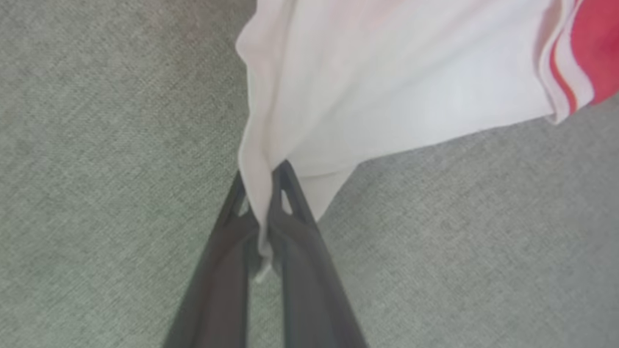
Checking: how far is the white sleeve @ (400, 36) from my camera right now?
About 0.116 m.
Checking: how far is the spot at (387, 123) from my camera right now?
About 0.129 m.
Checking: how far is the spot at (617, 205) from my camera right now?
About 0.157 m.
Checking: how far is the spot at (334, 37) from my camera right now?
About 0.115 m.
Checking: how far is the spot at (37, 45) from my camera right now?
About 0.116 m.
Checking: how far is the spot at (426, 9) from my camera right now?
About 0.115 m.
